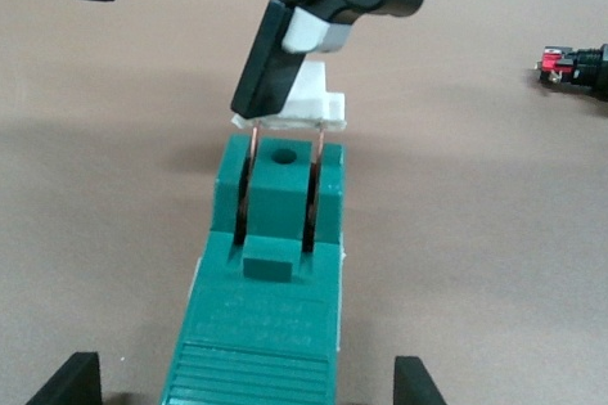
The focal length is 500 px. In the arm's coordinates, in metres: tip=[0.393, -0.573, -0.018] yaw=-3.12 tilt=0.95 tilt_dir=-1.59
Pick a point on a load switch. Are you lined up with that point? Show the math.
Load switch: at (269, 320)
Where the gripper would land, going straight down: (247, 384)
Offset right in the picture ≈ 0.006 m
Offset up in the picture ≈ -0.003 m
Picture right, in the arm's axes = (cos(yaw), sin(yaw)) = (cos(-3.12), sin(-3.12)) = (-1.000, -0.022)
Picture up, in the arm's axes = (-sin(yaw), cos(yaw)) = (0.022, -1.000)
Move = offset right × picture right + offset up × picture up = 0.006 × (-1.000, -0.022) + (-0.003) × (0.022, -1.000) = (-0.006, 0.003) m
New position = tip + move = (0.393, -0.573) + (-0.006, 0.003) = (0.387, -0.570) m
Distance to move = √((-0.006)² + 0.003²) = 0.007 m
Lined up (within 0.02 m)? 0.007 < 0.02, so yes
